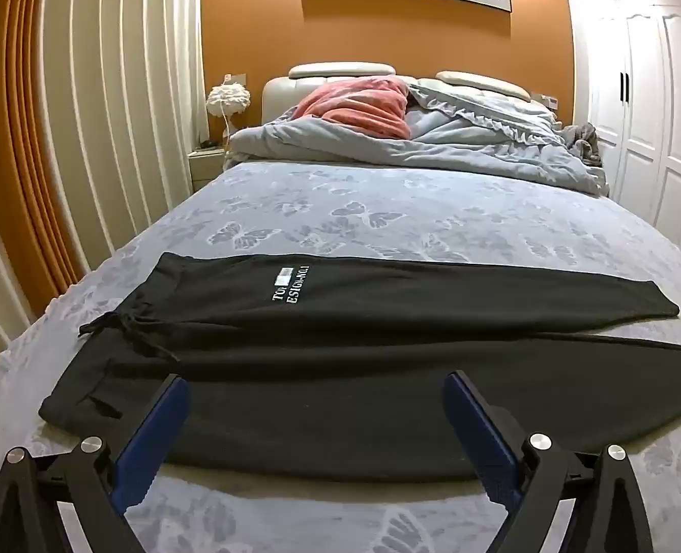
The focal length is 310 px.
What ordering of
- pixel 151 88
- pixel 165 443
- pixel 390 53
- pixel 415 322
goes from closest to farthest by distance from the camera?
pixel 165 443 → pixel 415 322 → pixel 151 88 → pixel 390 53

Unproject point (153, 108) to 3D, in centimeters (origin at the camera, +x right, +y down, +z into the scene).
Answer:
(-93.6, -87.8, 124.1)

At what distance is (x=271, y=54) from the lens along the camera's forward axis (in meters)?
1.708

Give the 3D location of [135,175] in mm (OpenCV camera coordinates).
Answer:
(-947, -487, 1193)

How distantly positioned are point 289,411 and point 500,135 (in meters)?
1.495

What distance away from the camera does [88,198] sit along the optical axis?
2.984 feet

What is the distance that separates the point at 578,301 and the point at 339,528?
392 mm

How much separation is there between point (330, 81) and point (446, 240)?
4.810 feet

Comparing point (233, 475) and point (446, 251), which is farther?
point (446, 251)

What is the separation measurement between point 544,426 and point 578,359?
0.108m

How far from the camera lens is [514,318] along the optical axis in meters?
0.302

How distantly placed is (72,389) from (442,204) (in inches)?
28.36

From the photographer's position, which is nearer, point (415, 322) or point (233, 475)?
point (233, 475)

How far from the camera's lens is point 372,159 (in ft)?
3.451

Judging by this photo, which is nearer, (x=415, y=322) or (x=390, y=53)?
(x=415, y=322)

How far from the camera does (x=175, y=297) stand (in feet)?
0.954

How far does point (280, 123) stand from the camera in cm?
116.4

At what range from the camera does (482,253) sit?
0.458 metres

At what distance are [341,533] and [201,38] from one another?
2.584m

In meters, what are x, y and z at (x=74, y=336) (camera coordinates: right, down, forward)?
(-0.319, 0.070, 0.276)

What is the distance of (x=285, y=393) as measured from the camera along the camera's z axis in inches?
9.30

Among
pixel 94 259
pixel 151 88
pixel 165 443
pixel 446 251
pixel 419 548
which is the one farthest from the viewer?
pixel 151 88

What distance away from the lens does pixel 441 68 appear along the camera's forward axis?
1671mm
